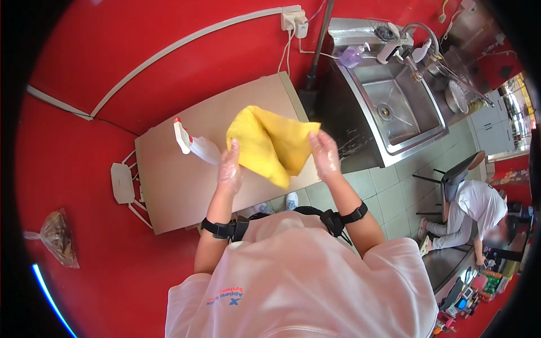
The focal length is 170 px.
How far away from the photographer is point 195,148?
434 mm

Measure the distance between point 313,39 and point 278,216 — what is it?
2.435 ft

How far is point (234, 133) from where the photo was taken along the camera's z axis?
1.170 feet

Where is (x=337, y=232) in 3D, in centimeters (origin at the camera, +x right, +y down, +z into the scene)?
(13.9, 15.5, 37.6)

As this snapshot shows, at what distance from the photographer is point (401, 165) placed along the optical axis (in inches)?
52.42

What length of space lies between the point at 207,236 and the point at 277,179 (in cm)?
20.9

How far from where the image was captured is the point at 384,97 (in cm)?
83.7

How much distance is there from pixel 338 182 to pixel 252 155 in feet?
0.64

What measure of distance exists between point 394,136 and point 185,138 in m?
0.98

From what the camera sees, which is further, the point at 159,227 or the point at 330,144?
the point at 159,227

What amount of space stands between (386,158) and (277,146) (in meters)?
0.47

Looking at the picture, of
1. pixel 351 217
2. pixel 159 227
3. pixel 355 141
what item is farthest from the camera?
pixel 355 141

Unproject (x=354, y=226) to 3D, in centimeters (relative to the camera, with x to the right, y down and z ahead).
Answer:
(17.4, 13.6, 35.6)

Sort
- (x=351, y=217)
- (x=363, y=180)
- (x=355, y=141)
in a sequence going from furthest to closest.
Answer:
1. (x=363, y=180)
2. (x=355, y=141)
3. (x=351, y=217)

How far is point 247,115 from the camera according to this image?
1.185ft

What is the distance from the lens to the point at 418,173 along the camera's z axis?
1349 mm

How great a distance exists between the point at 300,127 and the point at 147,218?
30.43 inches

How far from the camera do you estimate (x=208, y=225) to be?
337 mm

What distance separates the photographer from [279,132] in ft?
1.27

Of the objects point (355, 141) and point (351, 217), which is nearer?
point (351, 217)

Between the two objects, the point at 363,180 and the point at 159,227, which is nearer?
the point at 159,227

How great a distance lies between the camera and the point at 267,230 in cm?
44.0

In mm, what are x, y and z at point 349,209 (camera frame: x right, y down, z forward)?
(157, 93, 353)
